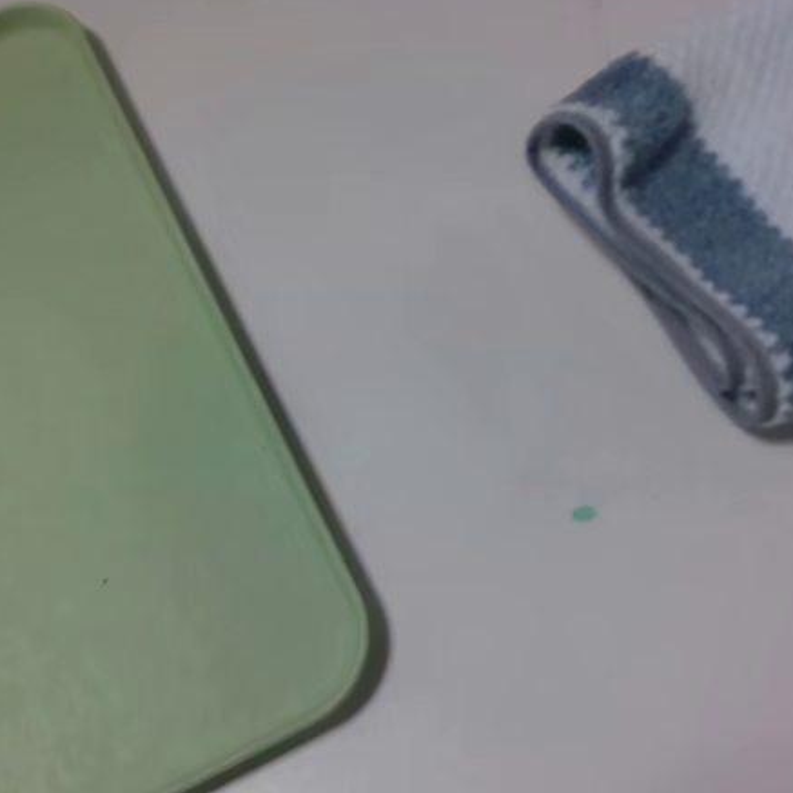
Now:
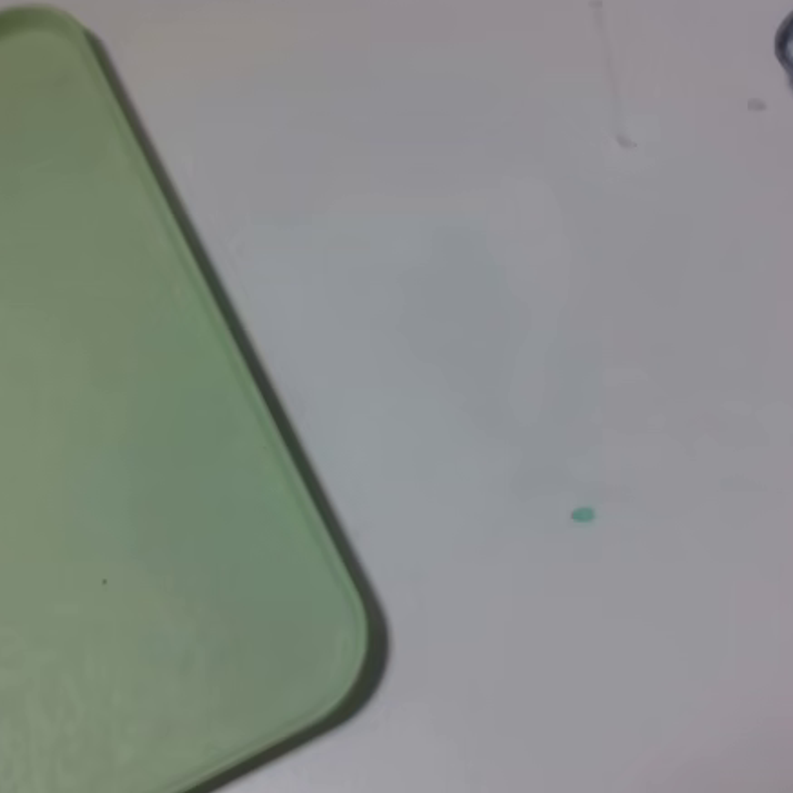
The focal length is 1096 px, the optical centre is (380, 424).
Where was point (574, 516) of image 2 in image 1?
[573, 515]
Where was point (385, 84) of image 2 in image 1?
[386, 83]
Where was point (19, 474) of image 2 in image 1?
[20, 473]
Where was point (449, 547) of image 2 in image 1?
[449, 546]
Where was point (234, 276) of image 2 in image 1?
[235, 275]
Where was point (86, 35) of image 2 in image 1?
[86, 34]
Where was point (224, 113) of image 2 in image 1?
[224, 112]
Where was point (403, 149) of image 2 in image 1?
[404, 148]
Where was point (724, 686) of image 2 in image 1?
[725, 685]
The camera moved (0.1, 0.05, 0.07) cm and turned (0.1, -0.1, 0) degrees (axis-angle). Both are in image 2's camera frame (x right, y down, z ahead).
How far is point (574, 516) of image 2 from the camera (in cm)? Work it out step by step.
Match in image 1: (573, 515)
Lens distortion: small
Corrected for the turn = (573, 515) rotated by (-0.1, 0.1, 0) degrees = (575, 517)
Parallax in x = 575 - 574 = 1 px, too small to triangulate
Depth by eye ~ 41.8 cm
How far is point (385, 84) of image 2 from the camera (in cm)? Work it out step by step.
Match in image 1: (386, 83)
Lens distortion: small
Corrected for the turn = (386, 83) rotated by (-0.1, 0.1, 0) degrees = (388, 85)
Parallax in x = 388 - 385 = 3 px, too small to triangulate
Depth by eye ~ 50.9 cm
